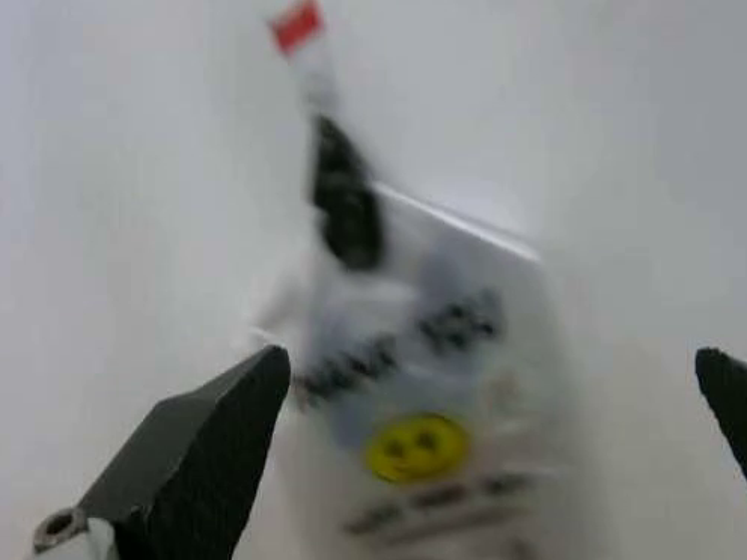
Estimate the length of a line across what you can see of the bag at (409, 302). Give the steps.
Actual span ≈ 31.0 cm
Opposite edges: (253, 332), (544, 278)
Span in pixels = √((544 − 253)² + (332 − 278)²) = 296 px
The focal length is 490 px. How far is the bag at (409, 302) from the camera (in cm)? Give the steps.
Distance = focal length × actual span ÷ span in pixels = 490 × 31.0 ÷ 296 = 51.3 cm
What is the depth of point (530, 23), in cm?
41.9
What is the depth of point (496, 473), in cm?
50.3
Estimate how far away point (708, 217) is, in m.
0.42
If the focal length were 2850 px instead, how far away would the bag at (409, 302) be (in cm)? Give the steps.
Distance = focal length × actual span ÷ span in pixels = 2850 × 31.0 ÷ 296 = 298.5 cm
